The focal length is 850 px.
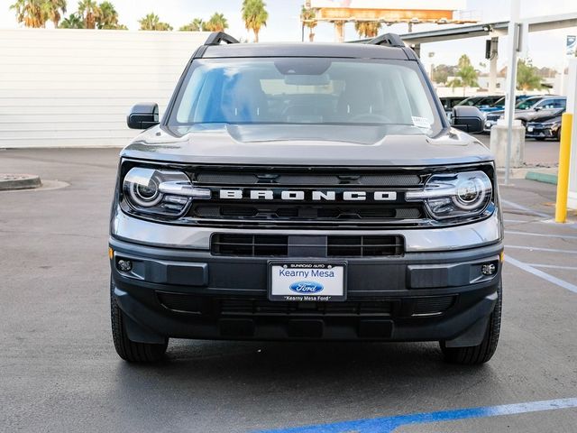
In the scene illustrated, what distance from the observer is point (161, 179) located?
3.95m

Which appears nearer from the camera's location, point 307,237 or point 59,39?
point 307,237

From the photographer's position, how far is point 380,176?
151 inches

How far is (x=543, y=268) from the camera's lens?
7.48 meters

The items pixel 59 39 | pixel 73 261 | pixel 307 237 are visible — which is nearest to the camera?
pixel 307 237

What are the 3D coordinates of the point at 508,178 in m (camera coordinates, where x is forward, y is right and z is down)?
(15.55, 4.04, -0.70)

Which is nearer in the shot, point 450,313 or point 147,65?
point 450,313

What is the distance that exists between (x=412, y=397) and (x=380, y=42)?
3.05 metres

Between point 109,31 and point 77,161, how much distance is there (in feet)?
25.6

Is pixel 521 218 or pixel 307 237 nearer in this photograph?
pixel 307 237

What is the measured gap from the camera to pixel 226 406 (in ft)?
12.9

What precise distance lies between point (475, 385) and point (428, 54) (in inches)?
2419

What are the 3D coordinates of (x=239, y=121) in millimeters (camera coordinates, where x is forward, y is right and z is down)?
(4895, -284, -549)

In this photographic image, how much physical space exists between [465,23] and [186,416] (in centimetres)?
6217

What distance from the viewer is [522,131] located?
711 inches

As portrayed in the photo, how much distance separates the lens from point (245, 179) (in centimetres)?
383

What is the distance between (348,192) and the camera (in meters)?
3.81

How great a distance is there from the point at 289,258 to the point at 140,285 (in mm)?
725

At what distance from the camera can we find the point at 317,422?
3746 mm

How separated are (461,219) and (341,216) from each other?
0.58 m

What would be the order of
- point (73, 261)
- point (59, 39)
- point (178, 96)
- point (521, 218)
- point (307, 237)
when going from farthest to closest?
point (59, 39), point (521, 218), point (73, 261), point (178, 96), point (307, 237)

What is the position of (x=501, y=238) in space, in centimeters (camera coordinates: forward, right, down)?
(406, 102, 11)

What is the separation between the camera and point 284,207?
3834mm
